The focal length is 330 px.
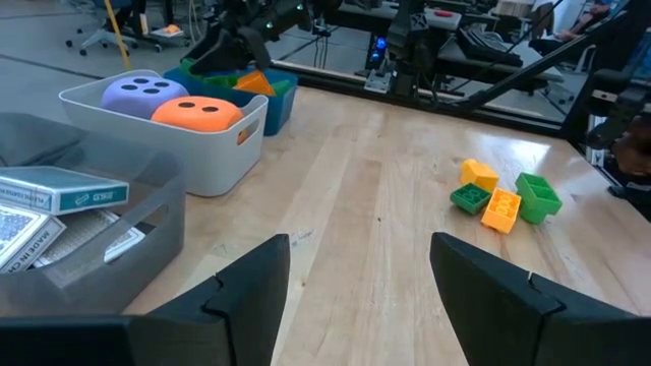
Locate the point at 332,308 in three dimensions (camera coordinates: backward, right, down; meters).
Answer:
(-0.277, 0.003, 0.103)

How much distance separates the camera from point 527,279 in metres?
0.07

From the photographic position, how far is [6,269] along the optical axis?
0.22 m

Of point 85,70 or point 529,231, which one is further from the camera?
point 85,70

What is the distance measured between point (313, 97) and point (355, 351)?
0.54 meters

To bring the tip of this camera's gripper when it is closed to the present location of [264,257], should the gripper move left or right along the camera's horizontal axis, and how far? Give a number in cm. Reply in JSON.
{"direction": "left", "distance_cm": 2.6}

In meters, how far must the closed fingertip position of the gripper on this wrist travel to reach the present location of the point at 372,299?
0.20

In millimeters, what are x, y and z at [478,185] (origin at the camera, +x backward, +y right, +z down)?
(-438, 200, -1)

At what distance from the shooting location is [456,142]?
23.26 inches

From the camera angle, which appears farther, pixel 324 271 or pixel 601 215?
pixel 601 215

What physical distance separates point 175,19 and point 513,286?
3.71m

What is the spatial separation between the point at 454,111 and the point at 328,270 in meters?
0.53

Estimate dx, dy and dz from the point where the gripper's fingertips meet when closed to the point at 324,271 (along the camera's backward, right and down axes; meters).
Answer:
(-0.198, -0.013, 0.061)

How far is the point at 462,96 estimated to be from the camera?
785 millimetres

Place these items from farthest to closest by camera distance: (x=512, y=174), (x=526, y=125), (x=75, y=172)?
(x=526, y=125), (x=512, y=174), (x=75, y=172)

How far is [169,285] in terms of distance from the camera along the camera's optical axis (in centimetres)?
27.4

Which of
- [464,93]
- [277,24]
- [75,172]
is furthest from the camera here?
[464,93]

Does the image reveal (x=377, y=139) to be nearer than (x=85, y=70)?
Yes

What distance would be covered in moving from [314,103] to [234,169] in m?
0.33

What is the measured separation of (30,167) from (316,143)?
339mm

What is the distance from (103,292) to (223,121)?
0.20m

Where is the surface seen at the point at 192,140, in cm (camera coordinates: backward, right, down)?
(-32.7, -13.5, -4.5)

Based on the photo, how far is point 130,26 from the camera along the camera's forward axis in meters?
2.75

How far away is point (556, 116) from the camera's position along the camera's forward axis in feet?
2.44

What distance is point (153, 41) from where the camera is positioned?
2.77 metres

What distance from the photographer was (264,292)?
0.08 meters

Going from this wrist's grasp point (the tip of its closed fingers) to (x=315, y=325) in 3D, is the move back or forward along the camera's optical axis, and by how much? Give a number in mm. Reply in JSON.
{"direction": "forward", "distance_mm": 152}
